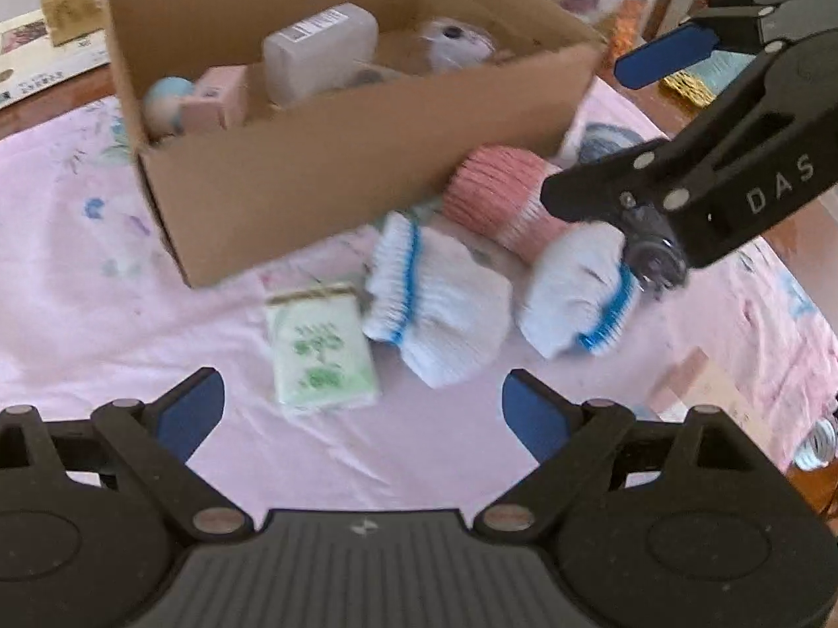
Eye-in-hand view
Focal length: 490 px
Question: If every pixel's x were replaced by width minus x, which side would the box at (242, 197) land on, left or right?
Answer: Right.

Question: Should the robot plan a narrower path for the box at (242, 197) than for the white cloth at (448, 328)?
Answer: No.

Question: The white cloth at (448, 328) is smaller than the box at (242, 197) in real life: false or true?
Answer: True.

